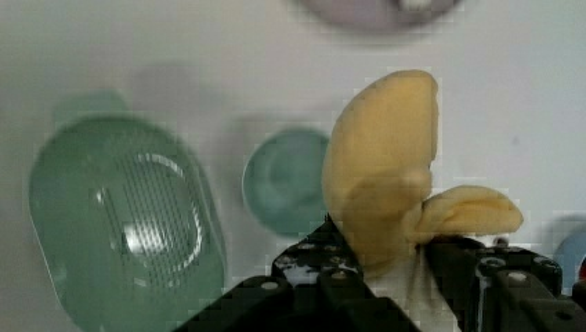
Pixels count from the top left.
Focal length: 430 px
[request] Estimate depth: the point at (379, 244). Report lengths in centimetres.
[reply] roughly 16.0 centimetres
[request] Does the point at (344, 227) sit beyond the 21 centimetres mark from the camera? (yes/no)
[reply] no
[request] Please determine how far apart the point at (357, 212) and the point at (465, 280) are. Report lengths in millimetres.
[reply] roughly 44 millimetres
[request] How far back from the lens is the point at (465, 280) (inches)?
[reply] roughly 5.2 inches
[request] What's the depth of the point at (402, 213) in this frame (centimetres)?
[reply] roughly 15.8 centimetres
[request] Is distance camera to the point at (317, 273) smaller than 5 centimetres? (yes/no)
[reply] no
